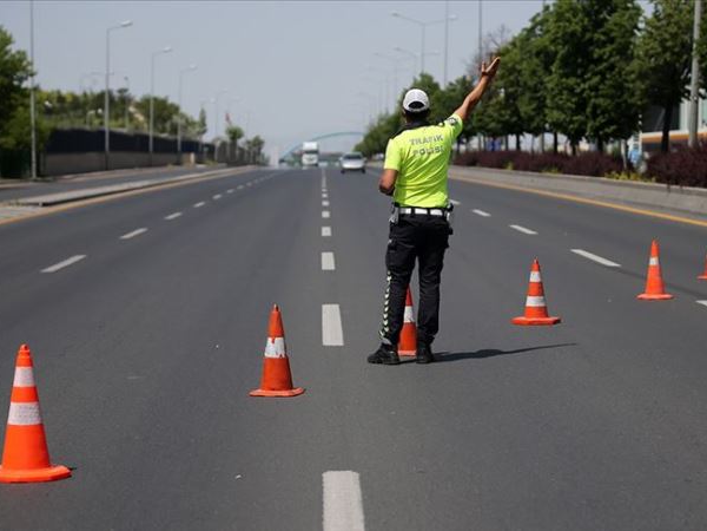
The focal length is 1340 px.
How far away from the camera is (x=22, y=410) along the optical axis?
6.48 metres

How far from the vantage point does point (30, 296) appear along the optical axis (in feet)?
47.5

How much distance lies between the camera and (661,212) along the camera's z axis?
31.6 meters

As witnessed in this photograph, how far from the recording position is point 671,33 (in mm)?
44605

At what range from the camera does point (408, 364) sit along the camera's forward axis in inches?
387

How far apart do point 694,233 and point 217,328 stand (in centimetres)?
1462

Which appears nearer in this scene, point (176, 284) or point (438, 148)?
point (438, 148)

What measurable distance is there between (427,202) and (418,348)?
3.51 feet

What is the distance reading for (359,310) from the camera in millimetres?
13008

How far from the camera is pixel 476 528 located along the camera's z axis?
18.1 ft

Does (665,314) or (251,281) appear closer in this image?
(665,314)

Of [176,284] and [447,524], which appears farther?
[176,284]

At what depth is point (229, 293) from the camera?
1462 centimetres

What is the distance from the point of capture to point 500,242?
22.0 meters

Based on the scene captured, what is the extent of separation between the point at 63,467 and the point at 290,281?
946 cm

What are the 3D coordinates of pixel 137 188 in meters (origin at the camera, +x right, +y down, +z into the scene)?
(-8.21, -2.93, 51.07)

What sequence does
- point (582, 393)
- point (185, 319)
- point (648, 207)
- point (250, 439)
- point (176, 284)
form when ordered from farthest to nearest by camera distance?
point (648, 207) > point (176, 284) > point (185, 319) > point (582, 393) > point (250, 439)

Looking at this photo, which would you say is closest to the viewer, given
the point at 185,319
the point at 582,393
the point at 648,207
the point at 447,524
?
the point at 447,524

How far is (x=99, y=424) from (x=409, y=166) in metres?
3.11

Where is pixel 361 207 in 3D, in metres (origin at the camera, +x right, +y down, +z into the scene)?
(0.20, -1.52, 35.09)

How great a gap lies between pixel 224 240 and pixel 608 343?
1296 cm

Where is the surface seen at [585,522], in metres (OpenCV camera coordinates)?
(0.97, 1.07, 5.59)

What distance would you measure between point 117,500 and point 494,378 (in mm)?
3741
